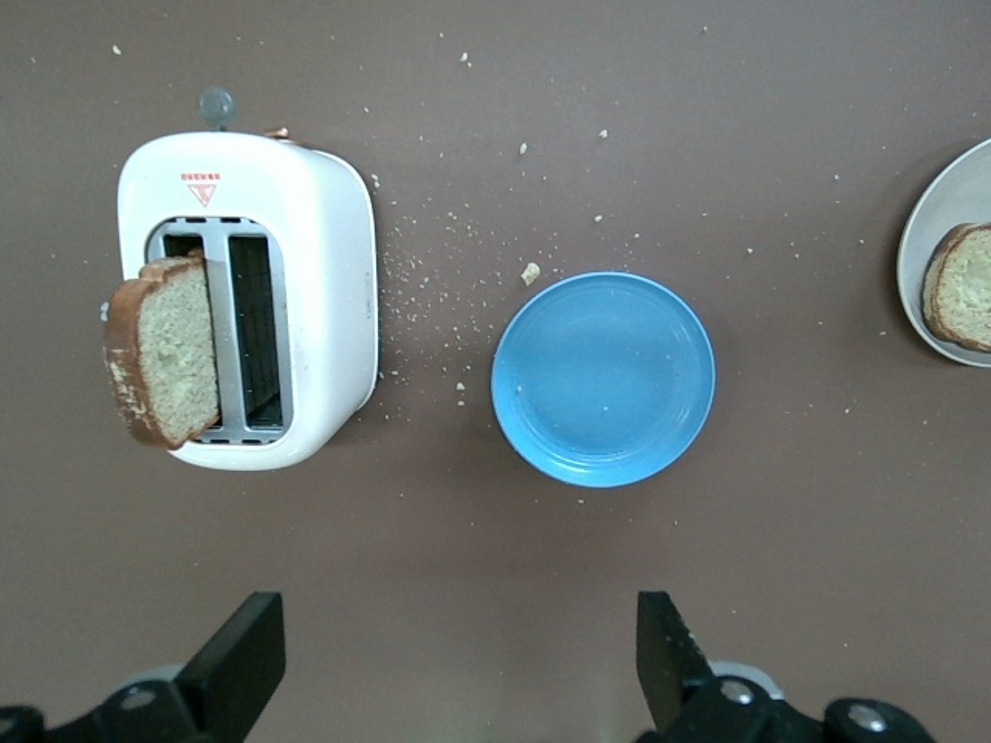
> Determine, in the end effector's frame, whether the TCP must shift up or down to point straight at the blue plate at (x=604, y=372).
up
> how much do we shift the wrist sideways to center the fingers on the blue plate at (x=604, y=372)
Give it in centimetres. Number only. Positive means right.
10.4
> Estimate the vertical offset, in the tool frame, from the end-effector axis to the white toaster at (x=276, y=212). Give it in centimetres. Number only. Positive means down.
-14.6
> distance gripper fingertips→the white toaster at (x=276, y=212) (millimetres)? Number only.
290
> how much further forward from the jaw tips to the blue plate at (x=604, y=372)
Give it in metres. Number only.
0.387
